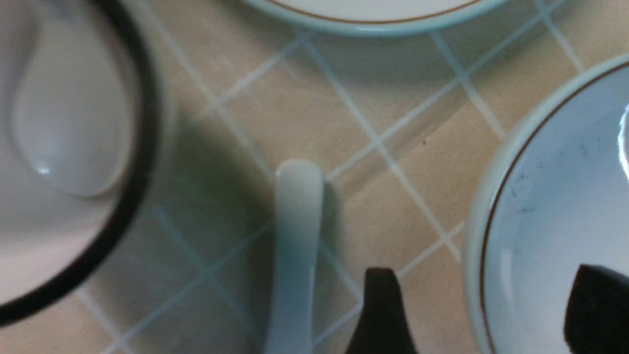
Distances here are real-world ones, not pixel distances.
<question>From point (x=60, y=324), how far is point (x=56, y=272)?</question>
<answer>95 mm</answer>
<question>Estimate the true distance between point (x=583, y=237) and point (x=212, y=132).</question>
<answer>149 mm</answer>
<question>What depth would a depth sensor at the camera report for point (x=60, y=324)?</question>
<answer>167 mm</answer>
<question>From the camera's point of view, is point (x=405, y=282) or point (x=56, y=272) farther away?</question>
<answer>Point (x=405, y=282)</answer>
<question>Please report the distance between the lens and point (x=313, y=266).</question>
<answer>171 mm</answer>
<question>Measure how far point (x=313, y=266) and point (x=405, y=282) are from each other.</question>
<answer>38 mm</answer>
